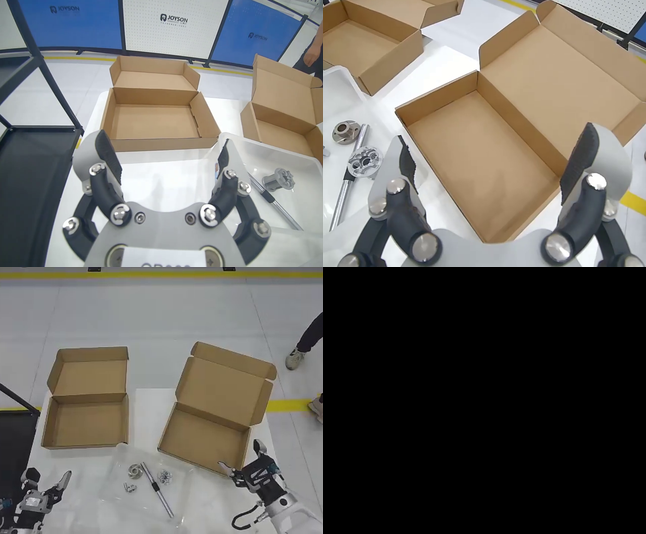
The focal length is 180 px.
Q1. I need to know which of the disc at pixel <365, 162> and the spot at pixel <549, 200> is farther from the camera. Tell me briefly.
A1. The disc at pixel <365, 162>.

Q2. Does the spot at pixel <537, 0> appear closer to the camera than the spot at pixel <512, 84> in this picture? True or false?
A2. false

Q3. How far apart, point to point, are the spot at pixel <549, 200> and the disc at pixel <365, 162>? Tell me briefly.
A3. approx 347 mm

